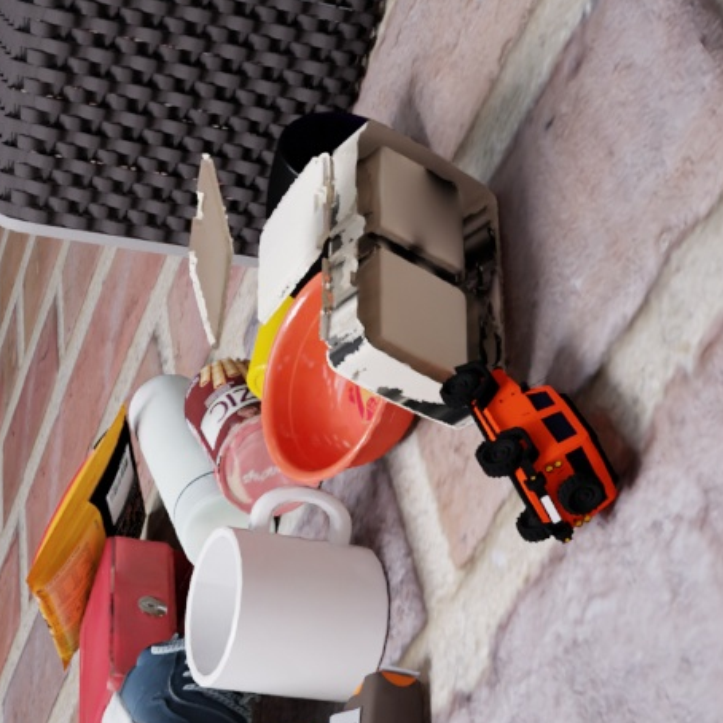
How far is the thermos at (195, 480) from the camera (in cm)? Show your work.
Opposite edges: (143, 383), (210, 536)
Actual size across the line of sight ≈ 12.5 cm
Apparent size = √((210 - 143)² + (536 - 383)²) = 167 px
Focal length ≈ 1460 px
Distance = focal length · actual size / apparent size = 1460 · 12.5 / 167 = 109.3 cm
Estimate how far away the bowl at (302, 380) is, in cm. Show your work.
Opposite edges: (291, 302), (391, 450)
Actual size across the line of sight ≈ 10.3 cm
Apparent size = √((391 - 291)² + (450 - 302)²) = 179 px
Distance = focal length · actual size / apparent size = 1460 · 10.3 / 179 = 84.0 cm
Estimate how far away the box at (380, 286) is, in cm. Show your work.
Opposite edges: (384, 125), (386, 400)
Actual size across the line of sight ≈ 13.9 cm
Apparent size = √((386 - 384)² + (400 - 125)²) = 275 px
Distance = focal length · actual size / apparent size = 1460 · 13.9 / 275 = 73.8 cm
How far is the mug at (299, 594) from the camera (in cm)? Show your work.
Opposite edges: (288, 487), (288, 697)
Actual size across the line of sight ≈ 12.1 cm
Apparent size = 697 - 487 = 210 px
Distance = focal length · actual size / apparent size = 1460 · 12.1 / 210 = 84.1 cm
